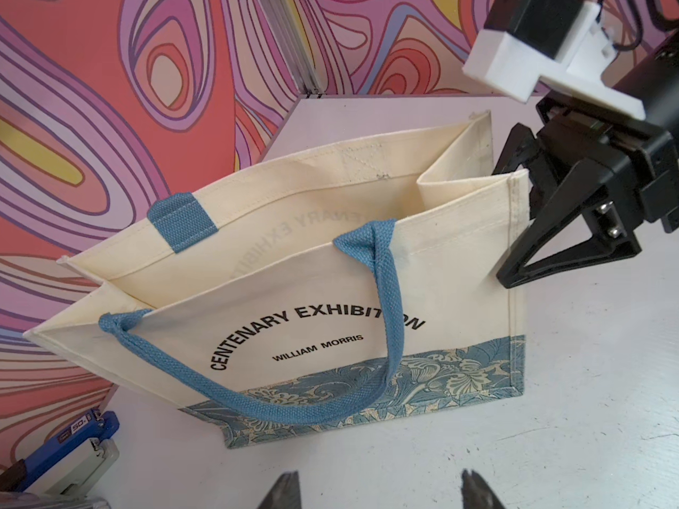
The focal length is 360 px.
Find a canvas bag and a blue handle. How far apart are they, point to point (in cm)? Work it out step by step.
Canvas bag: pixel (302, 303), depth ~ 23.9 cm
Blue handle: pixel (366, 242), depth ~ 20.1 cm
Gap in the image plane ~ 5.5 cm
Depth gap = 23.9 - 20.1 = 3.8 cm
Distance = sqrt(gap in the image plane**2 + depth gap**2) = sqrt(5.5**2 + 3.8**2) = 6.7 cm
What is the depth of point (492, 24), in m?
0.180
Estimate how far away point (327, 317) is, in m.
0.254
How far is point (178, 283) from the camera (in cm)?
31.0
